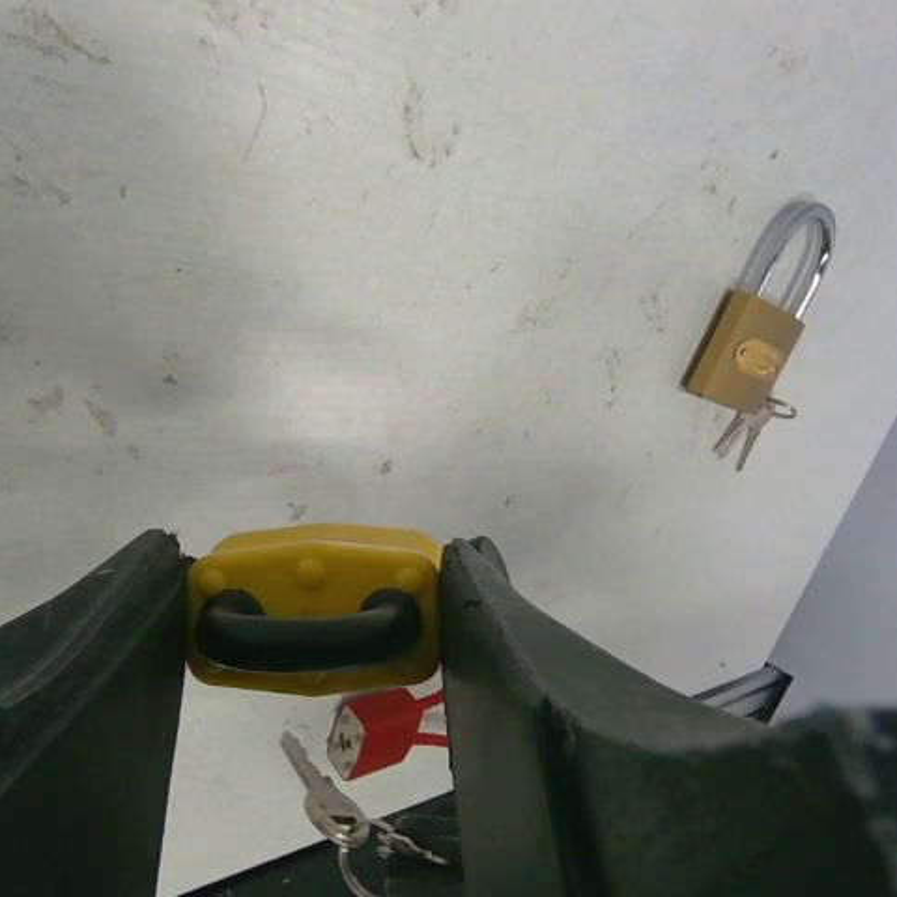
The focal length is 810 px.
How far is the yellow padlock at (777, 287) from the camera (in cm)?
36.5
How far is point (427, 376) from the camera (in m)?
0.278
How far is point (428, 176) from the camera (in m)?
0.240
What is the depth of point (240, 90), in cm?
19.6
